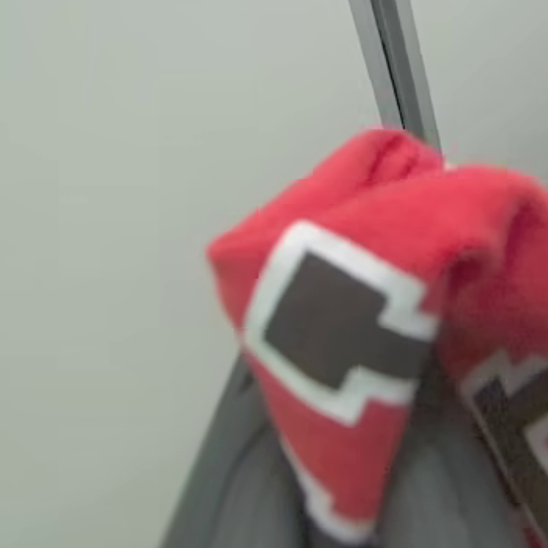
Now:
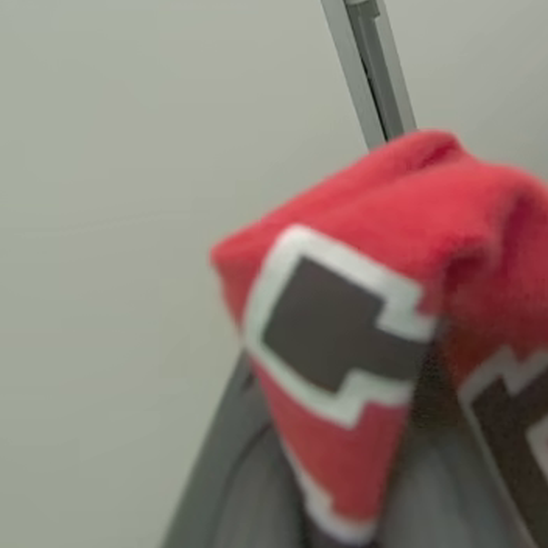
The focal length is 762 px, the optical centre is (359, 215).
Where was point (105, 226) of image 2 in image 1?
[110, 184]
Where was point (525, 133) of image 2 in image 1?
[539, 104]
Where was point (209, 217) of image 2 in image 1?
[216, 179]
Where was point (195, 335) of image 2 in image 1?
[199, 299]
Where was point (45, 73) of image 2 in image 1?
[52, 24]
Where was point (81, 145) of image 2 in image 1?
[88, 100]
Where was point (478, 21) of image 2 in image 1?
out of view
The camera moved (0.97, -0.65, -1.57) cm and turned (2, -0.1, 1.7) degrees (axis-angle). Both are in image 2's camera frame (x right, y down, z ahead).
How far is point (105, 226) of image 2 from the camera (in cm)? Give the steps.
In image 1: (110, 184)
Lens distortion: small
Without the rotation = (110, 184) rotated by (-2, 0.1, -1.7) degrees = (111, 218)
Shift in y = 218 - 226 = -8 px, too small to triangulate
Estimated depth ≈ 59.8 cm
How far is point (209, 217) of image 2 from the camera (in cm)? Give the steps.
In image 1: (216, 179)
Lens distortion: small
Without the rotation = (216, 179) rotated by (-2, 0.1, -1.7) degrees = (217, 210)
Shift in x = 217 - 209 = 8 px, too small to triangulate
Estimated depth ≈ 65.9 cm
